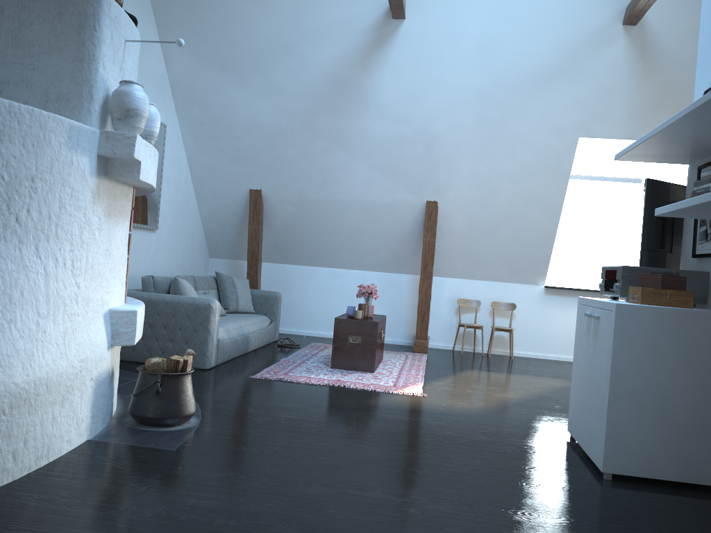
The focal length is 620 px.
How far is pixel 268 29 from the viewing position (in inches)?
252

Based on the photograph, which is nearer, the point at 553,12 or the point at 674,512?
the point at 674,512

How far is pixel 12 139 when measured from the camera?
268 centimetres

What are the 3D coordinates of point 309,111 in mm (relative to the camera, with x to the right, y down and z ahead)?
(-520, -1749, 6940)

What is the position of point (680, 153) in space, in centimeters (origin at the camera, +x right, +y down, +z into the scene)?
(192, -67, 365)

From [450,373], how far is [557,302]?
2.53 m

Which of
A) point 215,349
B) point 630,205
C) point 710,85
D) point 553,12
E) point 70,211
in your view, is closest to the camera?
point 70,211

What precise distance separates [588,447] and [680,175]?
207 inches

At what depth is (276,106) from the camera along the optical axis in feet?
22.9

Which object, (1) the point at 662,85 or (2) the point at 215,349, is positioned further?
(1) the point at 662,85

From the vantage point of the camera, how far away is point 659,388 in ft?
10.4

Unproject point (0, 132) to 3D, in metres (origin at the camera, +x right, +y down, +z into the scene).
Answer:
(-1.52, -0.57, 2.63)

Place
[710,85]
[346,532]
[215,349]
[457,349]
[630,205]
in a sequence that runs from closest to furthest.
[346,532]
[710,85]
[215,349]
[457,349]
[630,205]

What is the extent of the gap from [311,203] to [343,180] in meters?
0.56

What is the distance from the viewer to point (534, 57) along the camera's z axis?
6.17 meters

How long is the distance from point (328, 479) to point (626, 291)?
2.02 metres

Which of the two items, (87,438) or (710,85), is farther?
(710,85)

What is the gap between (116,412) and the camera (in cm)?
374

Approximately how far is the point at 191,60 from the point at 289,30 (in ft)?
3.91

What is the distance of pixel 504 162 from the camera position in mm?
6972

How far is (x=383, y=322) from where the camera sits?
6.49 m

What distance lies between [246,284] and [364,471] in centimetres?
462

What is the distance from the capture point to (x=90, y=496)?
2.45m
